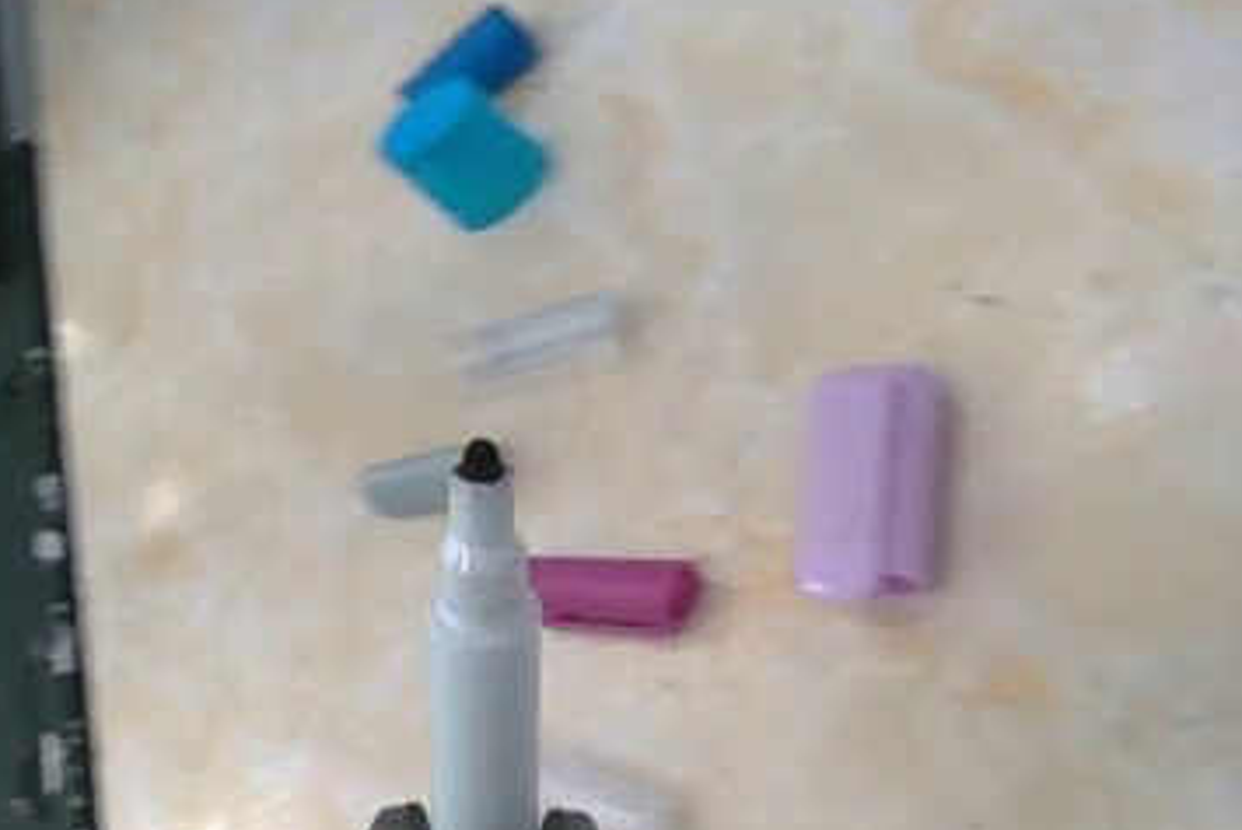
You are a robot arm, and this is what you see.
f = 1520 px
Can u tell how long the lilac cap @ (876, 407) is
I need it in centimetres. 4.1 cm
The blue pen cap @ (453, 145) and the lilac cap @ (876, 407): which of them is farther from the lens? the blue pen cap
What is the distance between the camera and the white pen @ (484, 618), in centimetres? 11.6 cm
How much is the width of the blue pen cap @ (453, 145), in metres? 0.033 m
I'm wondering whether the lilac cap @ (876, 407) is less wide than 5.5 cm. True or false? true
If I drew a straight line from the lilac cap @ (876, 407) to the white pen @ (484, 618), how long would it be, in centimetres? 16.0 cm
